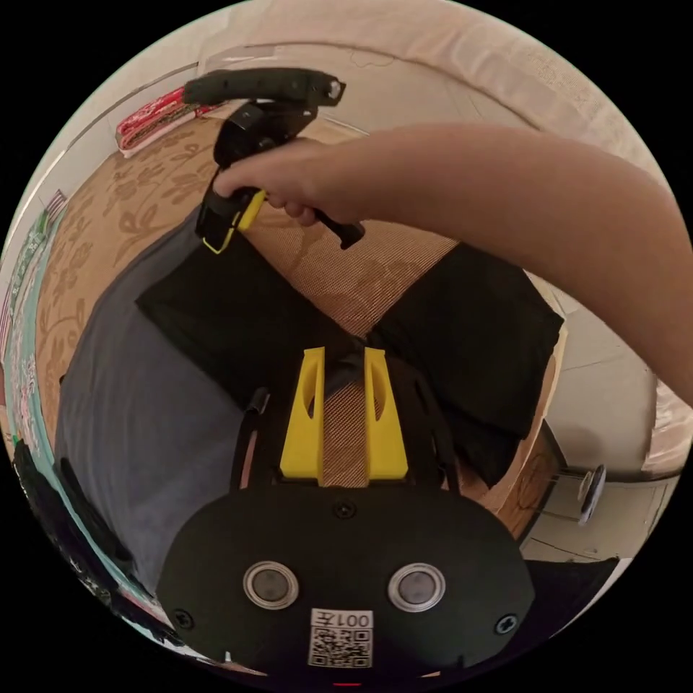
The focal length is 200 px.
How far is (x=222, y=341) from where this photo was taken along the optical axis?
18.6 cm

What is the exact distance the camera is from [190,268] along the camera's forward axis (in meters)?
0.197

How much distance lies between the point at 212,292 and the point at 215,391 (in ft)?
0.360

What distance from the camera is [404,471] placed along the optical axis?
0.061 m

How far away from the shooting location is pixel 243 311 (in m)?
0.194

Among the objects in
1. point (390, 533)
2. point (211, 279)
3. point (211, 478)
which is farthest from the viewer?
point (211, 279)

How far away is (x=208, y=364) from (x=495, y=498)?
40.0 cm

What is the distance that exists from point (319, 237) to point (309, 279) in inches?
2.51

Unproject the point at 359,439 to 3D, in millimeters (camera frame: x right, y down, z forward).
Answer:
(10, 87, 193)

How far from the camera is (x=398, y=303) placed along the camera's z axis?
0.679ft

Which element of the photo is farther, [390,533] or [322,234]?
[322,234]

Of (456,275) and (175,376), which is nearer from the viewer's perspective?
(175,376)

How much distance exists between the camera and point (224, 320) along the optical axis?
0.190 m

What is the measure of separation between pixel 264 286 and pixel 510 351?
304 mm

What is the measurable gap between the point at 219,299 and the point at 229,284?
0.021 m

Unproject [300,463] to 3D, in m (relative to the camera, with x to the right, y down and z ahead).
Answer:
(-0.017, 0.039, 0.063)

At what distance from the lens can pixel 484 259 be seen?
0.791 feet

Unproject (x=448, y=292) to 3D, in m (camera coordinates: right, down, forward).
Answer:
(0.118, -0.070, 0.218)

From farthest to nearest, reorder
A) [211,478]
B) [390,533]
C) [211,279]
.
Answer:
[211,279]
[211,478]
[390,533]

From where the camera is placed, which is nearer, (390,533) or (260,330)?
(390,533)

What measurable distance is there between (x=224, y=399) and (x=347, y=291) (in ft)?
0.570

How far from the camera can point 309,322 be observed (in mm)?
198

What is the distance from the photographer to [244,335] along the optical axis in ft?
0.622
